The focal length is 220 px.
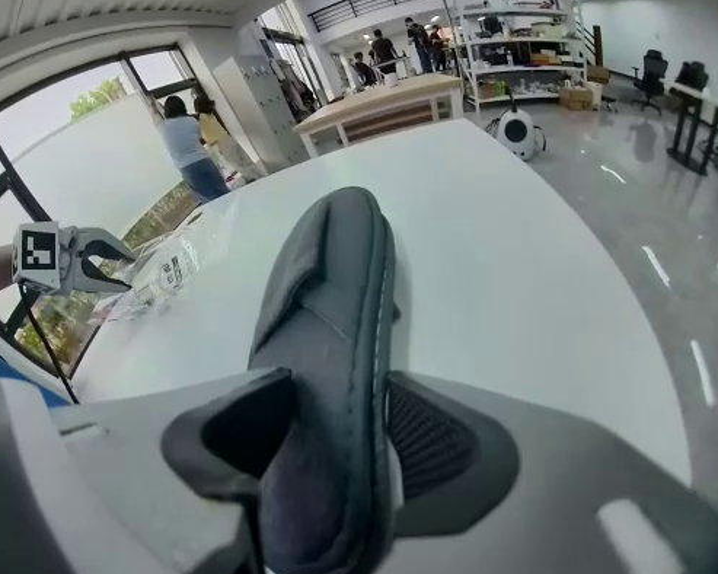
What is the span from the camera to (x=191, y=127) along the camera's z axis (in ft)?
4.79

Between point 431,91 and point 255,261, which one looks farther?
point 431,91

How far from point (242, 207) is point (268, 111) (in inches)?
124.44

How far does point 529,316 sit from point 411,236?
117 millimetres

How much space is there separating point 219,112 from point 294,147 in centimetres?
127.5

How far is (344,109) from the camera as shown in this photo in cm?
100.9

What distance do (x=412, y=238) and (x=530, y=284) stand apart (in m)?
0.10

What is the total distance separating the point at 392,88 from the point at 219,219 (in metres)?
1.47

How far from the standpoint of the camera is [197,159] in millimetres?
1610

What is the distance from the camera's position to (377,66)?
145.08 inches

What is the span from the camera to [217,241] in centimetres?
33.2

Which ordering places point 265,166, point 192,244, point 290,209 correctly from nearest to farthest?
point 290,209
point 192,244
point 265,166

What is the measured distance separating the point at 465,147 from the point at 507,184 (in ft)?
0.39

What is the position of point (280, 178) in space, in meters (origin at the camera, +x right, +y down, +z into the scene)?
(-0.173, -0.240, 0.430)

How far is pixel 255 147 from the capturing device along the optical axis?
2580 mm

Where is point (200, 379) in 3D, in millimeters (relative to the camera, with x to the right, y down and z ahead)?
(-138, 86, 161)

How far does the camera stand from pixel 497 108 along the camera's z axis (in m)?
2.35

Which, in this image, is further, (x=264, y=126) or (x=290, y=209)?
(x=264, y=126)

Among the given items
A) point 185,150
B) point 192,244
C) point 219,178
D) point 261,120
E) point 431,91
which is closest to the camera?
point 192,244

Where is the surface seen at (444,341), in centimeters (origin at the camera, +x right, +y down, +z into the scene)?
(5.3, 3.4, 13.3)

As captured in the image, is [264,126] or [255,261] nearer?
[255,261]

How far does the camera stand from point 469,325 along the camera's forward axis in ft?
0.44

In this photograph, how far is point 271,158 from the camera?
8.905 ft
